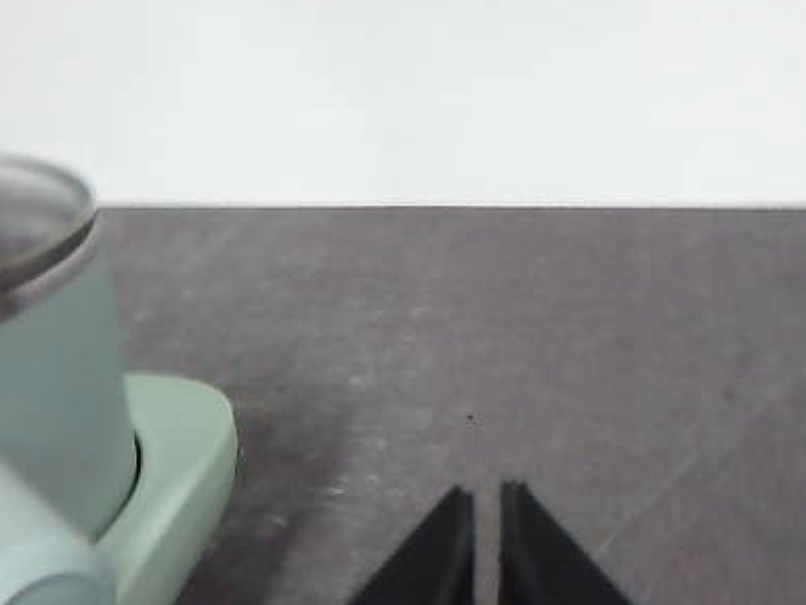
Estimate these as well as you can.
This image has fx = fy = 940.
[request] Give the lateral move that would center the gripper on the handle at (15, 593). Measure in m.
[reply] left: 0.088 meters
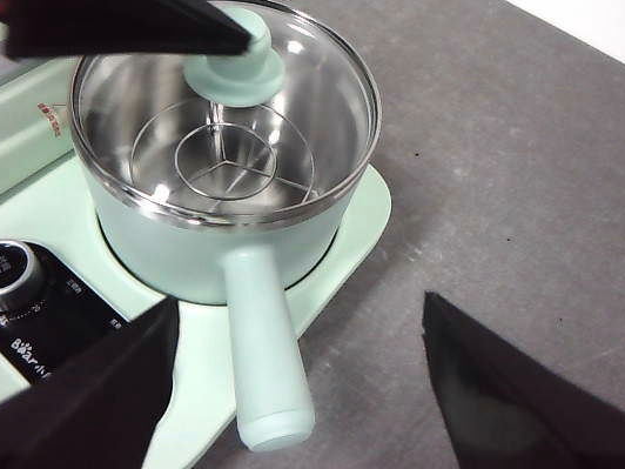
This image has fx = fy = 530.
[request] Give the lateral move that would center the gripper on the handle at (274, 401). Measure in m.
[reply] left: 0.011 meters
